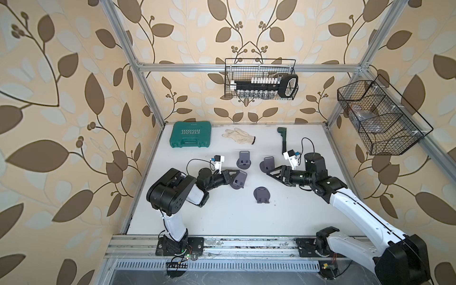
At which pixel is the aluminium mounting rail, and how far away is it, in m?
(130, 247), 0.769 m
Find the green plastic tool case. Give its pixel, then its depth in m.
(184, 133), 1.113 m
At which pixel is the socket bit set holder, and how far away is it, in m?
(282, 86), 0.845 m
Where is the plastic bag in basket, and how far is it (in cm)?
(369, 121), 71.0 cm
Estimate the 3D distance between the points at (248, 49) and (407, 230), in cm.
104.8
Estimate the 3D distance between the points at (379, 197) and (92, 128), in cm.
129.4
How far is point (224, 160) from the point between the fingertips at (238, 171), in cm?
10.1
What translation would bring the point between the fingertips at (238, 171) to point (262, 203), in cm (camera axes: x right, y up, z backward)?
11.7, -15.3, 3.0
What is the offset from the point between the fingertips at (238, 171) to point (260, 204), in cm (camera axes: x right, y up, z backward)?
10.9, -16.1, 2.1
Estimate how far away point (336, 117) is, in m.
1.193
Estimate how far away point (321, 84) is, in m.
1.024
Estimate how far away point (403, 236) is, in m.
0.417
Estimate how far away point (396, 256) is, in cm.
38.3
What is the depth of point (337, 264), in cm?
72.0
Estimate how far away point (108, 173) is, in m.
0.749
